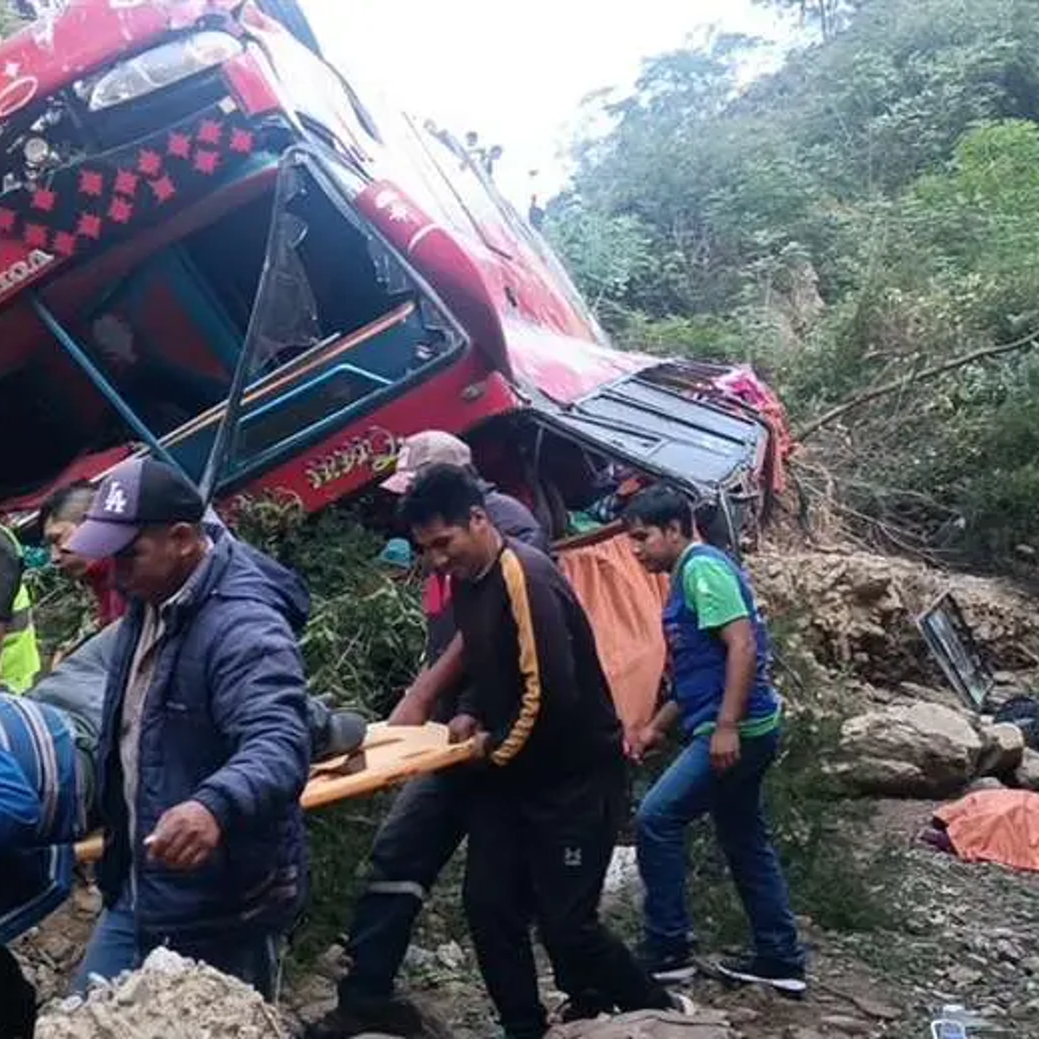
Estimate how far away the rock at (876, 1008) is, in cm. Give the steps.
Endpoints: (849, 1000), (899, 1016)
True size ≈ 14.0 cm
Size in pixels = √((899 − 849)² + (1016 − 1000)²) = 52 px
Focal length ≈ 1560 px
Distance from the camera = focal length × true size ÷ size in pixels = 1560 × 14.0 ÷ 52 = 420.0 cm
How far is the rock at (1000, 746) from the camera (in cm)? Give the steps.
Endpoints: (1000, 722), (1000, 778)
True size ≈ 25.1 cm
Size in pixels = 778 − 722 = 56 px
Distance from the camera = focal length × true size ÷ size in pixels = 1560 × 25.1 ÷ 56 = 699.2 cm
